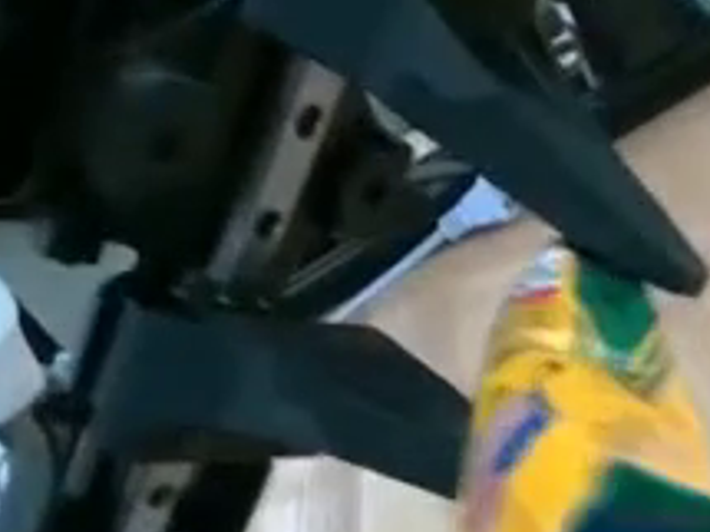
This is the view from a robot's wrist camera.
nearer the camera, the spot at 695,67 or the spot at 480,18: The spot at 480,18.
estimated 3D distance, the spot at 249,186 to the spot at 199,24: 0.03 meters.
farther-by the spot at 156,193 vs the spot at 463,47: 0.03 meters.
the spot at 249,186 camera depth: 0.19 meters.
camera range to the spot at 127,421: 0.18 meters.
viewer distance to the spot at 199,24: 0.18 meters.
